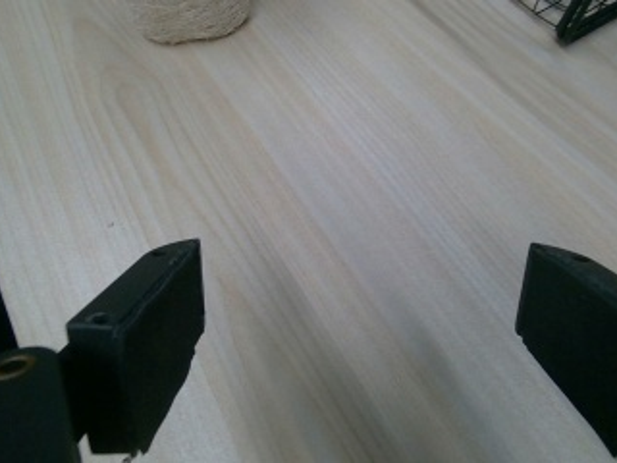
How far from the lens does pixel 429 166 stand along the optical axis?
0.525 ft

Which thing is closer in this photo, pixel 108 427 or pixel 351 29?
pixel 108 427

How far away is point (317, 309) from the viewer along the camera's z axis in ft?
0.466

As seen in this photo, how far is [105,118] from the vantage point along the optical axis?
0.179m

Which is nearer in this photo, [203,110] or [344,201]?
[344,201]

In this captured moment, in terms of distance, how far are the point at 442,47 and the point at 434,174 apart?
0.212 feet

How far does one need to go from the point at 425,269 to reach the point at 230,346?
0.233 ft

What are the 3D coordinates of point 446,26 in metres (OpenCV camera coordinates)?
(0.062, -0.093, 0.187)

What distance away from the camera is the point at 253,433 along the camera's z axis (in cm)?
12.9

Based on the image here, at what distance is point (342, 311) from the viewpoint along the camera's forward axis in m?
0.141

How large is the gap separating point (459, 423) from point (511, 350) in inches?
1.14

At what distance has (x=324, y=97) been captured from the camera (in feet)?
0.577

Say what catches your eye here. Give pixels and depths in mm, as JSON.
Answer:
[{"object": "roll", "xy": [191, 20], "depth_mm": 198}]

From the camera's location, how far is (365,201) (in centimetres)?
15.6

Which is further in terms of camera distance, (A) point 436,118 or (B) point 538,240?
(A) point 436,118

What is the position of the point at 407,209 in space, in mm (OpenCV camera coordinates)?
(37, -8, 154)

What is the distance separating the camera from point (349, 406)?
130 millimetres

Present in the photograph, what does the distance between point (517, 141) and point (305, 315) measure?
4.18 inches
